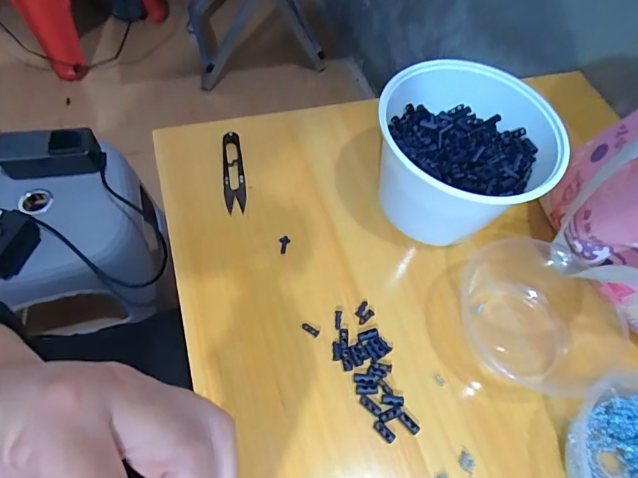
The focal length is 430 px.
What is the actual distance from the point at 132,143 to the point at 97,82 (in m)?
0.174

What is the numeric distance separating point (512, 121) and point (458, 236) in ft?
0.433

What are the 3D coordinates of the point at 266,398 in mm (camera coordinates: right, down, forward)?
(-43, 131, 358)

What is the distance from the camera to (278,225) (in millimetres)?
441

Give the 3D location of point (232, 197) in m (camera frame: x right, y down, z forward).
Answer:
(-0.090, -0.043, 0.452)

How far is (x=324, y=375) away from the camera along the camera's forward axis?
0.371 m

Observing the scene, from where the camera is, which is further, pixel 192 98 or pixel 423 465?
pixel 192 98

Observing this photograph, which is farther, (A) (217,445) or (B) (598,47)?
(B) (598,47)

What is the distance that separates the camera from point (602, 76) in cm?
61.8

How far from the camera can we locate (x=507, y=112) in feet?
1.446

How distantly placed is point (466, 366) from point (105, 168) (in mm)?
586

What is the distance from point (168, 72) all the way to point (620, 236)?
4.044 feet

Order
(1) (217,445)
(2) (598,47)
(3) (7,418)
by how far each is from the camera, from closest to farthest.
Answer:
1. (3) (7,418)
2. (1) (217,445)
3. (2) (598,47)

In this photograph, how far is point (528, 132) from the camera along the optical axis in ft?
1.404

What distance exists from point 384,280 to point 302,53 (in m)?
1.049

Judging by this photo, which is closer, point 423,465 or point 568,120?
point 423,465

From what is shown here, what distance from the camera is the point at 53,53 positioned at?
1.075 meters

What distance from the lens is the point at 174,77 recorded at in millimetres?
1241

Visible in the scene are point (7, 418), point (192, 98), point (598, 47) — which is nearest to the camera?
point (7, 418)

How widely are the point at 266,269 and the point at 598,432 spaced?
31.9 cm

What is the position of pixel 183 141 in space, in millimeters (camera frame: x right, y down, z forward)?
(-152, -109, 487)

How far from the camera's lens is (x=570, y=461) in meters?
0.348

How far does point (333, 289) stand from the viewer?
0.410 metres
